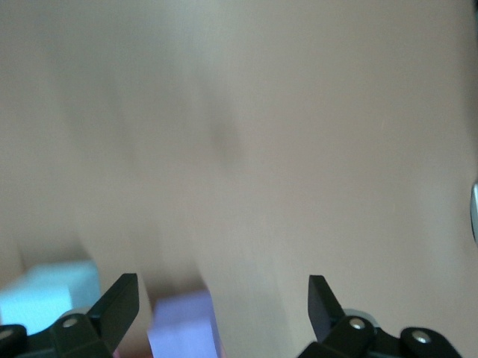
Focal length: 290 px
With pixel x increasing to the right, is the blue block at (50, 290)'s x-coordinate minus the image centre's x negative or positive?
negative
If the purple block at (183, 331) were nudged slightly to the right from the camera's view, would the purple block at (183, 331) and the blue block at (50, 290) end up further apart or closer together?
further apart
